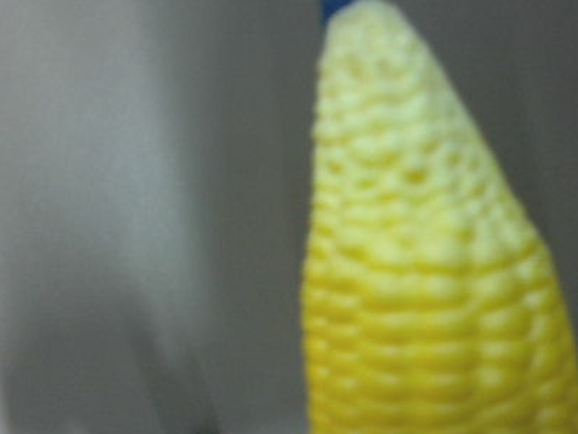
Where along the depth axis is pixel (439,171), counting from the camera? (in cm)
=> Approximately 10.6 cm
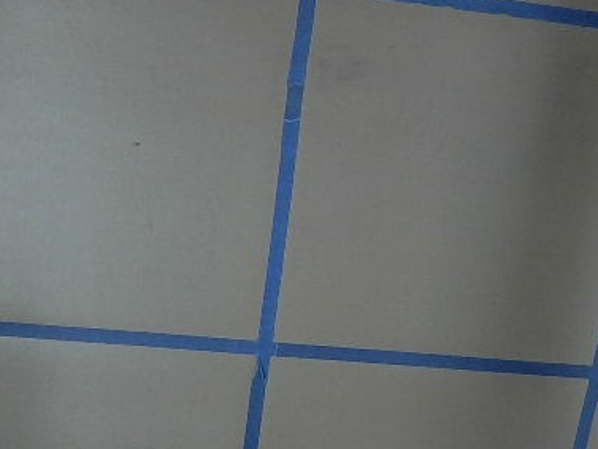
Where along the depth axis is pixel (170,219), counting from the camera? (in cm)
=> Approximately 46.4 cm
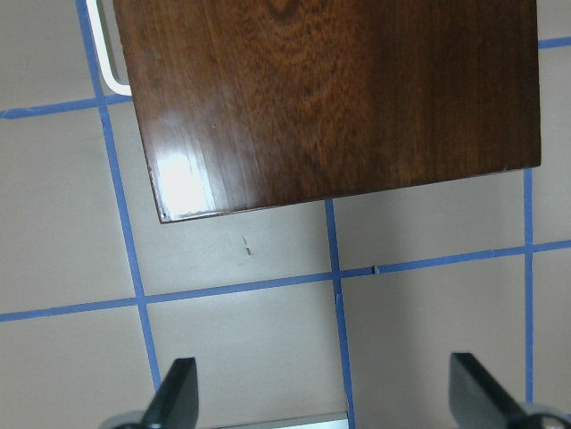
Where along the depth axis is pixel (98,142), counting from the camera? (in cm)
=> Approximately 47.2 cm
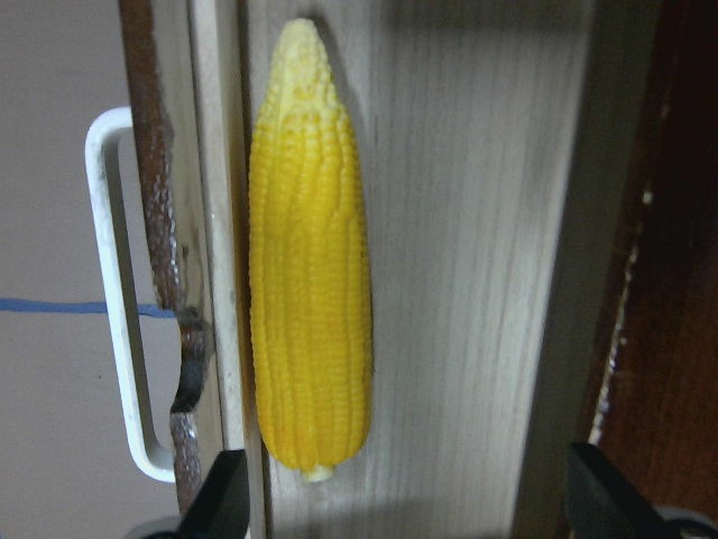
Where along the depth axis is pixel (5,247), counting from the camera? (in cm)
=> Approximately 34.7 cm
